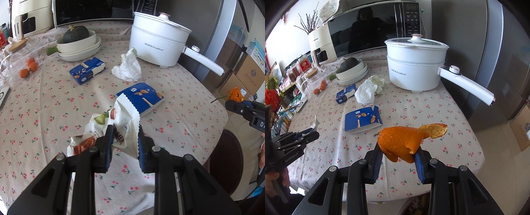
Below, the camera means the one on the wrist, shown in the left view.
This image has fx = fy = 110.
**Need the closer of the snack wrapper at column 123, row 119 and pixel column 129, row 190 to the camera.**
The snack wrapper at column 123, row 119 is closer.

**Of pixel column 147, row 43 and pixel column 44, row 154, which lies nearer to the camera?**
Pixel column 44, row 154 sits closer.

**Which is nearer to the camera, would you say: pixel column 64, row 98 or pixel column 92, row 63?**
That would be pixel column 64, row 98.

**Need depth of pixel column 200, row 44 from the camera. Measure in mm. Roughly is fine.**
About 398 mm.

**Find the depth of pixel column 67, row 23. Measure in mm. Roughly is fine.**
Depth: 263 mm.

